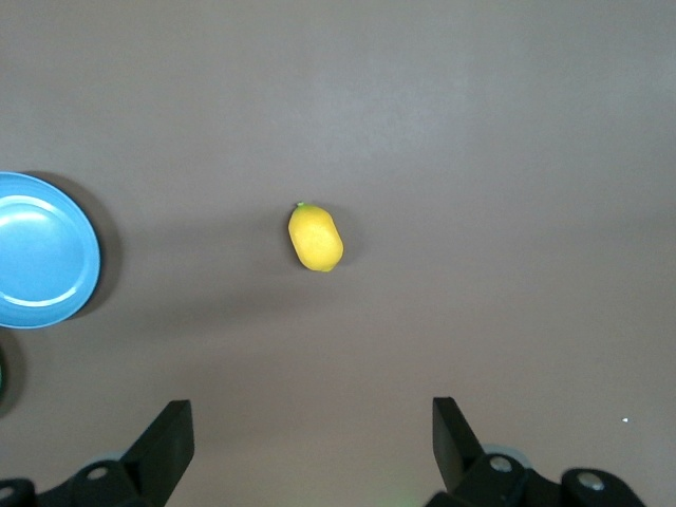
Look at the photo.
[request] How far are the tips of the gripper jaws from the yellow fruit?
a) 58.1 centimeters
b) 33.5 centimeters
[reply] b
